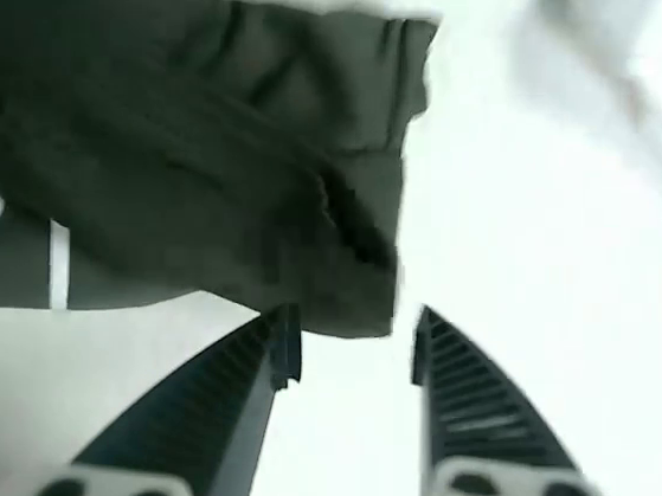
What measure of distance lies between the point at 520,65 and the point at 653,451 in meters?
0.161

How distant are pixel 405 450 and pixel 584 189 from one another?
0.118 metres

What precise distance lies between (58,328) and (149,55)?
99mm

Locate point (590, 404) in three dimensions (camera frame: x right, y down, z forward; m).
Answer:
(0.101, 0.061, 0.215)

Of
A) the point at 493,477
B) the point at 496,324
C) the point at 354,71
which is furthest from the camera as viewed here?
the point at 496,324

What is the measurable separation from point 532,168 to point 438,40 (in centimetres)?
5.6

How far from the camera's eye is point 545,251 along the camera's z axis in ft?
0.664

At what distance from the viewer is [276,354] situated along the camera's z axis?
120 mm

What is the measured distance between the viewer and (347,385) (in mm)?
202

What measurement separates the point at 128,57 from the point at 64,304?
0.085 m

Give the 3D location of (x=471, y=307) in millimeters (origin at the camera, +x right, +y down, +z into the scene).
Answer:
(52, 22, 203)

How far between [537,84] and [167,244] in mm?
139

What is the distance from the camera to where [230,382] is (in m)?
0.103

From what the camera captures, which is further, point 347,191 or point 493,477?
point 347,191

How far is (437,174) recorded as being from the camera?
0.193 metres

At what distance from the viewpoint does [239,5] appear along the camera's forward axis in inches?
6.61

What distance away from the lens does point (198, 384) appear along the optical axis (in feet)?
0.333

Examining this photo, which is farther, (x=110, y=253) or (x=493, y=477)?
(x=110, y=253)

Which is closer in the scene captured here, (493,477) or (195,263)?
(493,477)

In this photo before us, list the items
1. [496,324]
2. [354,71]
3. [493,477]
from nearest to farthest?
[493,477], [354,71], [496,324]

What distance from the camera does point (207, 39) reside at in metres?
0.168

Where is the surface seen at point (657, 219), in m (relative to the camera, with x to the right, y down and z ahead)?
(0.121, -0.011, 0.205)

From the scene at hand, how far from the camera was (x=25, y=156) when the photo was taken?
163mm
